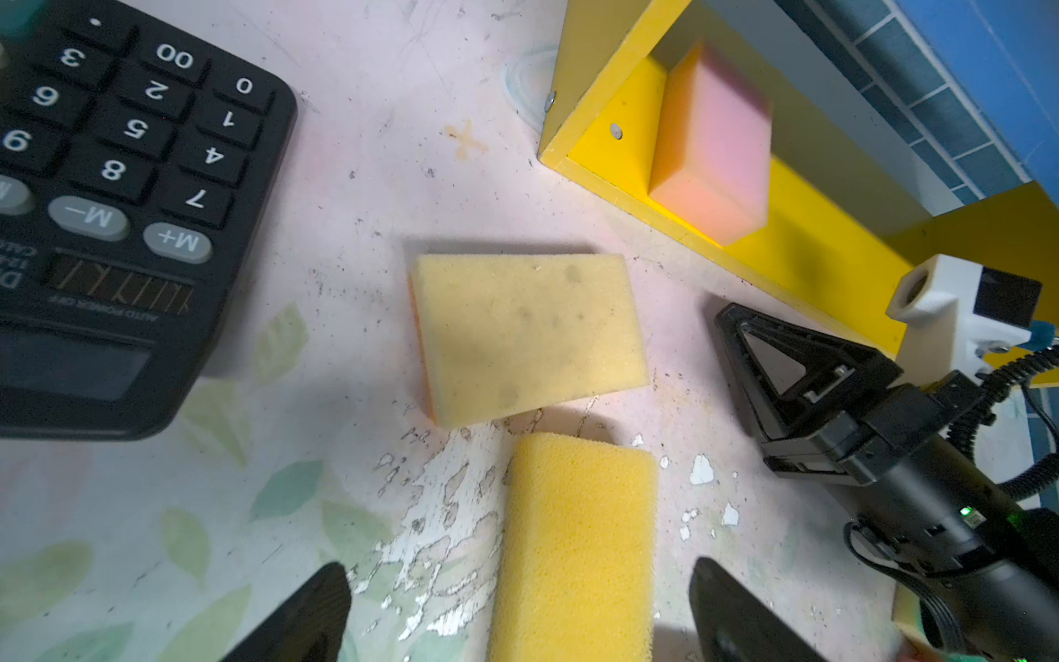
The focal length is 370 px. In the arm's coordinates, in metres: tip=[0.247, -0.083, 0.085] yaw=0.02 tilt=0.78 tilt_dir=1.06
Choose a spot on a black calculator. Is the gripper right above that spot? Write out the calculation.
Black calculator: at (145, 125)
Going straight down, the gripper lands at: (431, 519)
Gap right in the picture ≈ -0.105 m
Gap up in the picture ≈ 0.130 m
Picture right, in the arm's axes = (cos(yaw), sin(yaw)) = (cos(0.02), sin(0.02)) = (1.000, 0.020)
Picture up, in the arm's axes = (-sin(yaw), cos(yaw)) = (-0.020, 1.000)
Move = gap right × picture right + gap up × picture up = -0.105 × (1.000, 0.020) + 0.130 × (-0.020, 1.000) = (-0.108, 0.128) m
Target = tip + move = (0.247, -0.083) + (-0.108, 0.128) = (0.139, 0.045) m
Length of the move = √((-0.108)² + 0.128²) = 0.167 m
Lined up (within 0.02 m)? 0.167 ≥ 0.02, so no
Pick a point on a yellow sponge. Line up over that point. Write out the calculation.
Yellow sponge: at (531, 338)
Going straight down, the gripper lands at: (431, 519)
Gap right in the picture ≈ 0.037 m
Gap up in the picture ≈ 0.074 m
Picture right, in the arm's axes = (cos(yaw), sin(yaw)) = (cos(0.02), sin(0.02)) = (1.000, 0.020)
Picture up, in the arm's axes = (-sin(yaw), cos(yaw)) = (-0.020, 1.000)
Move = gap right × picture right + gap up × picture up = 0.037 × (1.000, 0.020) + 0.074 × (-0.020, 1.000) = (0.036, 0.075) m
Target = tip + move = (0.247, -0.083) + (0.036, 0.075) = (0.283, -0.008) m
Length of the move = √(0.036² + 0.075²) = 0.083 m
Already lined up (within 0.02 m)? 0.083 ≥ 0.02, so no
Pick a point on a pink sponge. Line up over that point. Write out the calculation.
Pink sponge: at (715, 122)
Going straight down, the gripper lands at: (431, 519)
Gap right in the picture ≈ 0.151 m
Gap up in the picture ≈ 0.205 m
Picture right, in the arm's axes = (cos(yaw), sin(yaw)) = (cos(0.02), sin(0.02)) = (1.000, 0.020)
Picture up, in the arm's axes = (-sin(yaw), cos(yaw)) = (-0.020, 1.000)
Move = gap right × picture right + gap up × picture up = 0.151 × (1.000, 0.020) + 0.205 × (-0.020, 1.000) = (0.147, 0.208) m
Target = tip + move = (0.247, -0.083) + (0.147, 0.208) = (0.394, 0.125) m
Length of the move = √(0.147² + 0.208²) = 0.255 m
Already lined up (within 0.02 m)? 0.255 ≥ 0.02, so no
